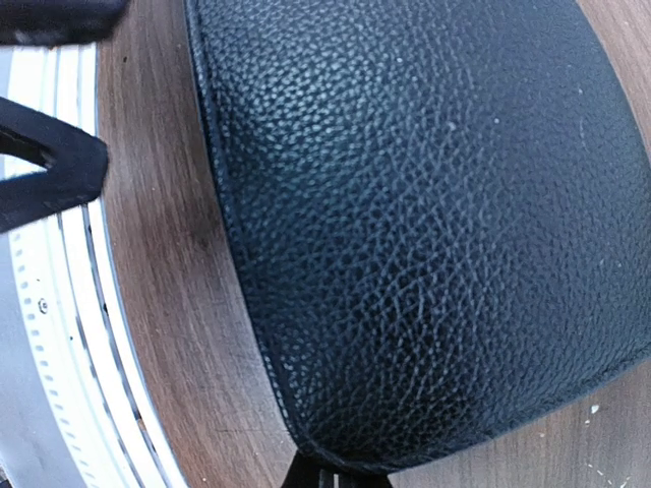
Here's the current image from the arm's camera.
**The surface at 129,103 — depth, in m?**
0.133

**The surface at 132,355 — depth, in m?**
0.141

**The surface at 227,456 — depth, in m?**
0.129

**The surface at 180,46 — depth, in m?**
0.123

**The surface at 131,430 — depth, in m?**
0.149

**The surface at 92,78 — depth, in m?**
0.143

